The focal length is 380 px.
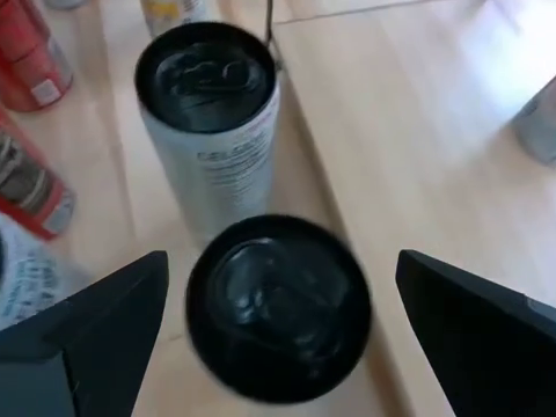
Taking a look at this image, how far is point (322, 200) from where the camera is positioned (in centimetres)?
29.2

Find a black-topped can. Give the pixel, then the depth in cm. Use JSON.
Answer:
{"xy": [279, 304], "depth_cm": 10.9}

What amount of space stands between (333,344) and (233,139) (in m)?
0.077

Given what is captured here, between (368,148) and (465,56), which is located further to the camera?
(465,56)

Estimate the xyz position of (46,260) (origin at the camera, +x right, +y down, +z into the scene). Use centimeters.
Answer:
(-8.5, 1.9, 13.3)

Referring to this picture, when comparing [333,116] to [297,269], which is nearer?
[297,269]

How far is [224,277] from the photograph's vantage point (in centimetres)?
11.0

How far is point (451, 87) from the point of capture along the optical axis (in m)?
0.290

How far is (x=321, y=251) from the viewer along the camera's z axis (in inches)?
4.54

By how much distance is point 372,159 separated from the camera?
260 millimetres

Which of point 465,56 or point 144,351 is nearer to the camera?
point 144,351

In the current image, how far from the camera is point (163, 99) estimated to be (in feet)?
0.446

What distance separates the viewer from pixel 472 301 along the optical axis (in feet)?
0.259

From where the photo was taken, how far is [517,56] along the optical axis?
310 millimetres

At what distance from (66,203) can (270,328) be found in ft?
0.706

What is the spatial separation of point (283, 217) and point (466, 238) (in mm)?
169

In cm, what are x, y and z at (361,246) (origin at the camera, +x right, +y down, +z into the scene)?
(5.1, 2.3, 23.5)

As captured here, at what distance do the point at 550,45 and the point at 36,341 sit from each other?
1.569 ft
